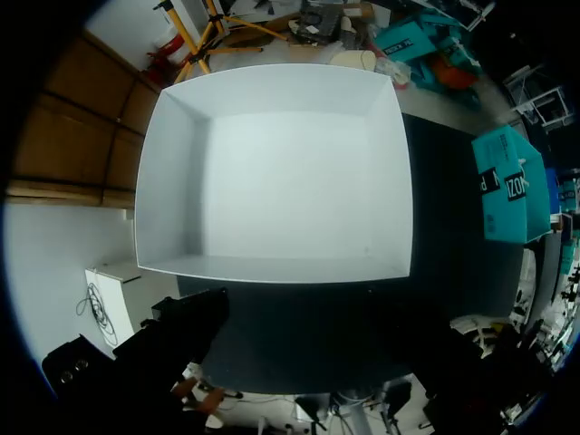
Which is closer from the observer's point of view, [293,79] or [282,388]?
[293,79]

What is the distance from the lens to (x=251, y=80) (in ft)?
0.77

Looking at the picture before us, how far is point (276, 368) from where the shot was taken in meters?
0.35

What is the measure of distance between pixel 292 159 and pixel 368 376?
545mm

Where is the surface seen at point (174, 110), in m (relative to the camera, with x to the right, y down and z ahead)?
(-0.222, -0.208, 0.253)

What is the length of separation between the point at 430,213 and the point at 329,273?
0.28 metres

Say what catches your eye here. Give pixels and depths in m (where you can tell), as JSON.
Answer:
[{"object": "white box", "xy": [273, 173], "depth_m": 0.343}, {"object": "teal shoebox", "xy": [507, 186]}]

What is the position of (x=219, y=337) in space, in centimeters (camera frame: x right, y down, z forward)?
(-16.8, 25.2, 34.6)

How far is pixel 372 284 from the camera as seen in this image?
0.34m

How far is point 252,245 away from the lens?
346 millimetres

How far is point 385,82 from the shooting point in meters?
0.21

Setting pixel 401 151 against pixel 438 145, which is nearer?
pixel 401 151

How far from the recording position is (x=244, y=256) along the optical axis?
13.64 inches

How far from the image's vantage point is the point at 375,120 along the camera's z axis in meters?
0.28

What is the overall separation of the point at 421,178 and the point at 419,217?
0.09 m

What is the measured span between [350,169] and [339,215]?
0.09m

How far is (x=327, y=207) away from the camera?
0.34 metres
